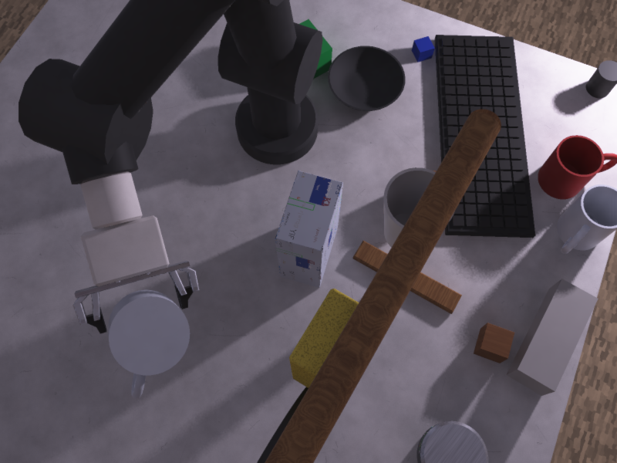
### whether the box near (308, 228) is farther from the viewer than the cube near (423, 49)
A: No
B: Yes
A

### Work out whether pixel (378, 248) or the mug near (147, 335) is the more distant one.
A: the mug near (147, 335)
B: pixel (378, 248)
B

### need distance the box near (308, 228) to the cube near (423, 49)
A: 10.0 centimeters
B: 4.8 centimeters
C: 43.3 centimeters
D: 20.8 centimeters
C

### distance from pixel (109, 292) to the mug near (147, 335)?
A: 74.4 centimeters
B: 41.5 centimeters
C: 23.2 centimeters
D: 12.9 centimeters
C

